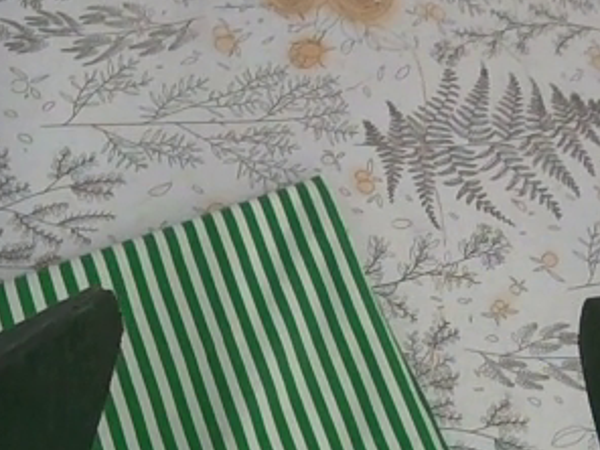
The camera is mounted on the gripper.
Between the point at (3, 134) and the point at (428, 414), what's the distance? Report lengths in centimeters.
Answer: 24.2 centimetres
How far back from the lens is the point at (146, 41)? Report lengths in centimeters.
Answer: 42.2 centimetres
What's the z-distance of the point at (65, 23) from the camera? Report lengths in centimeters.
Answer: 41.9 centimetres
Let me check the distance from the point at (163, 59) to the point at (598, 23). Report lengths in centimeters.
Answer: 26.9 centimetres
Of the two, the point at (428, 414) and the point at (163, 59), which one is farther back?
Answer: the point at (163, 59)
